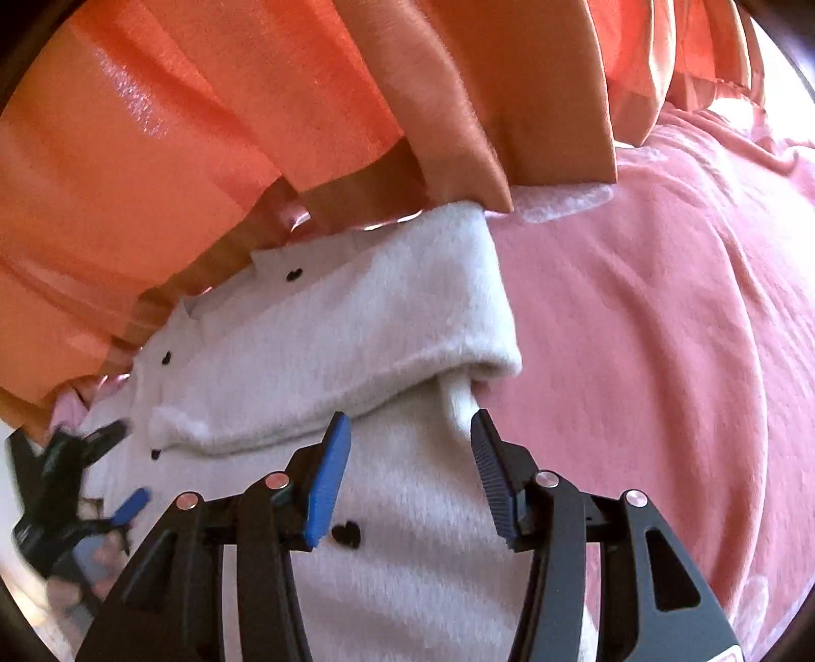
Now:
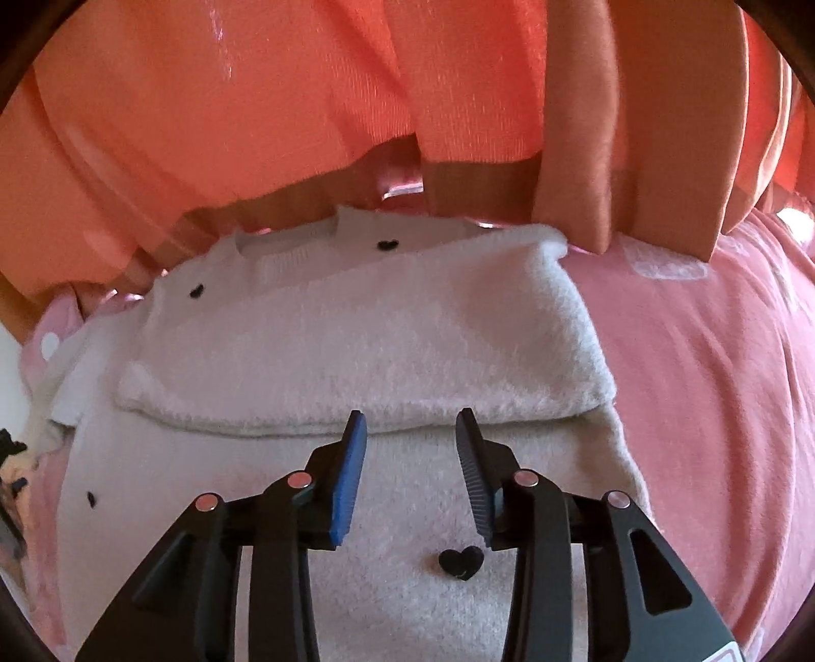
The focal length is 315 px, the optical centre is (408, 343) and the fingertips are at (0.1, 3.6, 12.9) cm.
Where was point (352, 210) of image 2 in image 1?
[262, 252]
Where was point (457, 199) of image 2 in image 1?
[341, 214]
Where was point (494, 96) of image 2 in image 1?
[328, 113]
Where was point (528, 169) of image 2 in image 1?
[393, 162]
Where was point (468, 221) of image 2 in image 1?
[357, 230]
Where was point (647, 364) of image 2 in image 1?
[535, 313]
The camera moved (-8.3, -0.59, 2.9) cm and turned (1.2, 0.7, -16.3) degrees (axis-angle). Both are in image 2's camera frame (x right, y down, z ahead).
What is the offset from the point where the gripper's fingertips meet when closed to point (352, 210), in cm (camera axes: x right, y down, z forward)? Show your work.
In image 1: (262, 252)
Lens distortion: too large to triangulate
Estimated depth ≈ 31.4 cm
Right of the camera ≈ -6.0 cm
Down from the camera ≈ -14.3 cm
From the fingertips = (right, down, depth) - fingertips = (-6.0, -14.3, 31.4) - (0.1, 3.6, 12.9) = (-6.1, -17.9, 18.5) cm
Between the fingers? no
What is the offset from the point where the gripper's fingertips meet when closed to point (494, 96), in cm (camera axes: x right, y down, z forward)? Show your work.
In image 1: (328, 113)
Lens distortion: too large to triangulate
Estimated depth ≈ 18.3 cm
Right of the camera ≈ 6.7 cm
Down from the camera ≈ -19.3 cm
From the fingertips = (right, down, depth) - fingertips = (6.7, -19.3, 18.3) - (0.1, 3.6, 12.9) = (6.6, -22.9, 5.4) cm
Between the fingers? no
